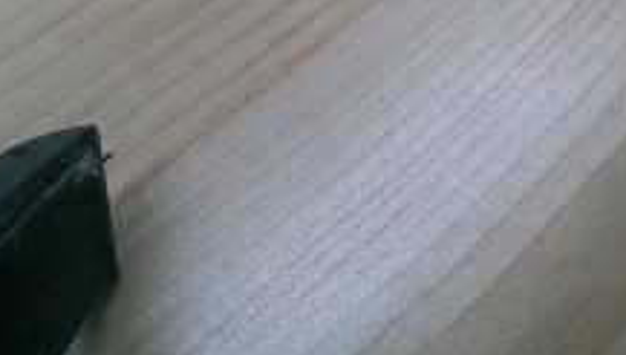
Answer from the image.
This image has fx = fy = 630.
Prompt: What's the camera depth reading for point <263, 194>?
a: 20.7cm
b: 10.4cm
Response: b

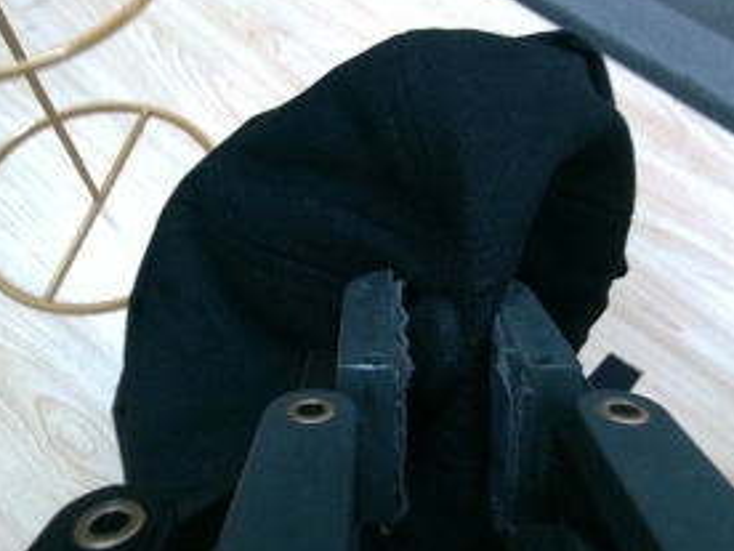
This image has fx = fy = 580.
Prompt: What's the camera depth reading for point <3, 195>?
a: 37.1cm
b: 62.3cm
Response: a

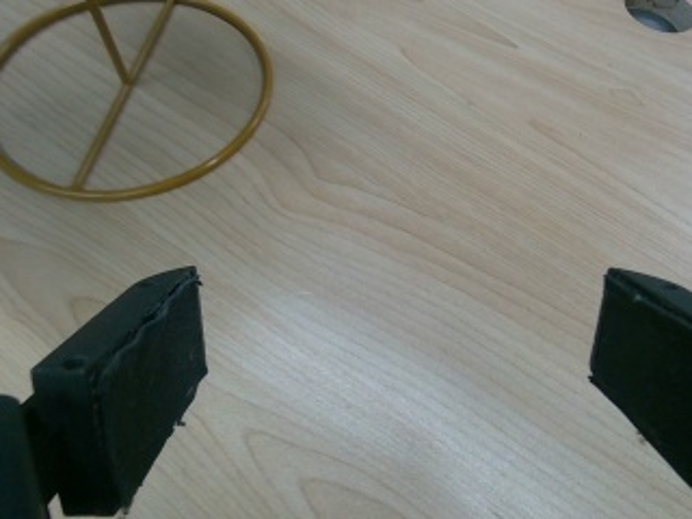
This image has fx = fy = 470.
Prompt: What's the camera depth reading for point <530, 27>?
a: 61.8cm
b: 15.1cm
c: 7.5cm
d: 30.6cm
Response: d

